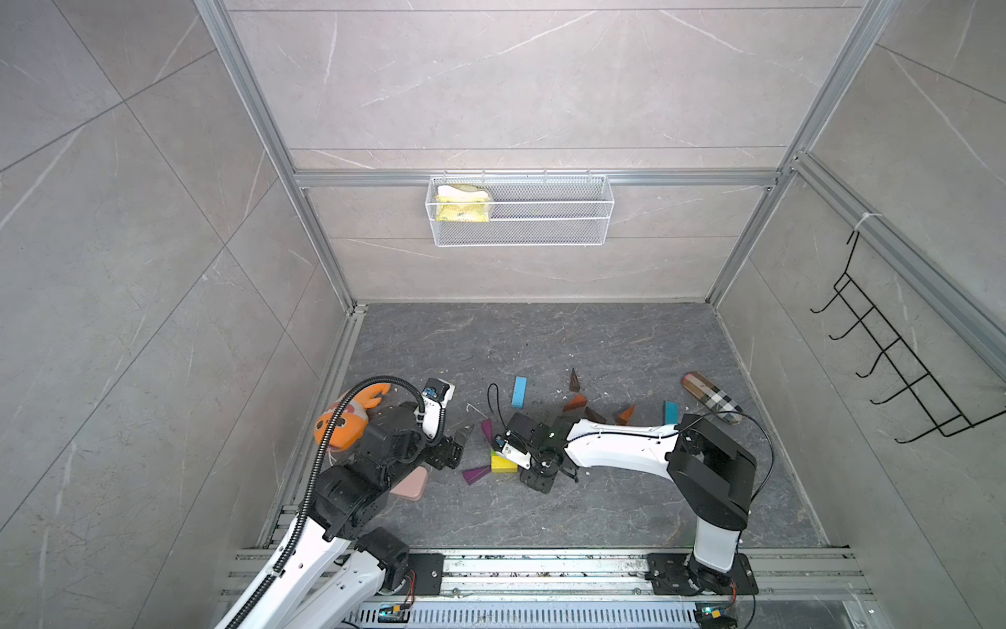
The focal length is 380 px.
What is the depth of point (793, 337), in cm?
93.9
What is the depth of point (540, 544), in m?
0.79
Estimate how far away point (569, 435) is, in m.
0.63
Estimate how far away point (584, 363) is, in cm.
107.9
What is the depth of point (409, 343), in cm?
113.4
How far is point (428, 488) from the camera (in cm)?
85.9
